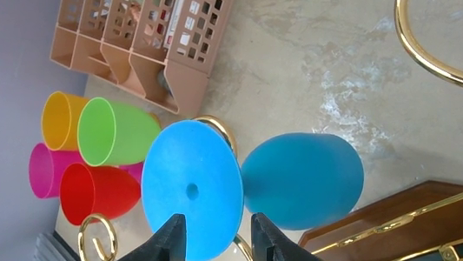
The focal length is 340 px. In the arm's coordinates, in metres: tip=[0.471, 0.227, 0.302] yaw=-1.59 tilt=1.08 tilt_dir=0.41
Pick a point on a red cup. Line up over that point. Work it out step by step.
Red cup: at (107, 190)
Where the gripper would land: (237, 216)
Offset right in the picture ~ -0.289 m
Offset up in the picture ~ 0.015 m
Picture right, in the arm's axes = (cos(yaw), sin(yaw)) = (cos(-1.59), sin(-1.59)) = (-0.019, -1.000)
Picture up, in the arm's axes = (-sin(yaw), cos(yaw)) = (1.000, -0.019)
Move = offset right * picture right + offset up * picture up = -0.289 * (-0.019, -1.000) + 0.015 * (1.000, -0.019) = (0.020, 0.289) m
Target = tip + move = (0.471, 0.227) + (0.020, 0.289) = (0.491, 0.516) m
Distance to move = sqrt(0.020**2 + 0.289**2) = 0.290 m
Lined up to begin with (within 0.02 m)? 0.290 >= 0.02, so no
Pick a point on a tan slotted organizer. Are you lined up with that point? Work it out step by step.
Tan slotted organizer: at (154, 46)
Where the gripper would land: (237, 216)
Offset right in the picture ~ -0.300 m
Offset up in the picture ~ 0.236 m
Picture right, in the arm's axes = (cos(yaw), sin(yaw)) = (cos(-1.59), sin(-1.59)) = (-0.019, -1.000)
Picture up, in the arm's axes = (-sin(yaw), cos(yaw)) = (1.000, -0.019)
Move = offset right * picture right + offset up * picture up = -0.300 * (-0.019, -1.000) + 0.236 * (1.000, -0.019) = (0.242, 0.296) m
Target = tip + move = (0.471, 0.227) + (0.242, 0.296) = (0.713, 0.523) m
Distance to move = sqrt(0.242**2 + 0.296**2) = 0.382 m
Lined up (within 0.02 m)? 0.382 >= 0.02, so no
